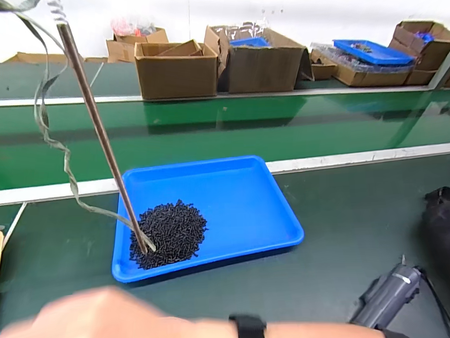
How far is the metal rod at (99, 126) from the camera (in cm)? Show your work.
Edges: (61, 23), (142, 252)
Physical size: about 26.9 cm
Size in pixels = sqrt((142 - 61)^2 + (252 - 23)^2) = 243 px
Focal length: about 230 px
Depth = focal length * physical size / size in pixels = 230 * 26.9 / 243 = 25.5 cm
